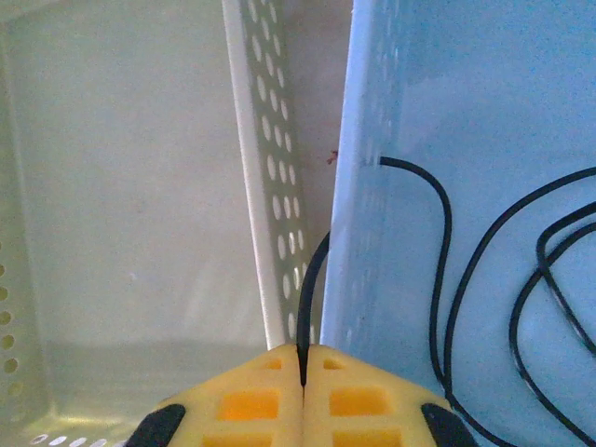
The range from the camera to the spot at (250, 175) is 10.9 centimetres.
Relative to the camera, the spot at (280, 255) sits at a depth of 12.1 centimetres.
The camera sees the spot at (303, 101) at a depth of 18.2 centimetres.
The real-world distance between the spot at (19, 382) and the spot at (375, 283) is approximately 23.0 centimetres.
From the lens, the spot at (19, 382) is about 22.7 centimetres away.
